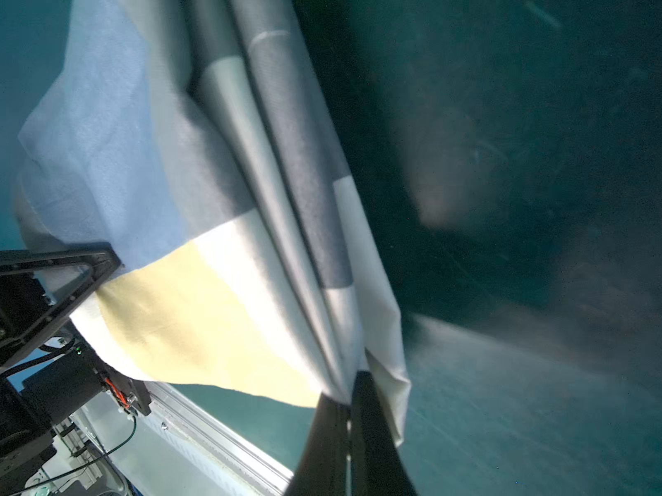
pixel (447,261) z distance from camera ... 9.7 centimeters
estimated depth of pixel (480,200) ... 8.4 centimeters
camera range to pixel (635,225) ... 6.9 centimeters
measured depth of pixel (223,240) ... 7.8 centimeters
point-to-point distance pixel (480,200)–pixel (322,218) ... 4.9 centimeters
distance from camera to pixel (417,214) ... 9.5 centimeters
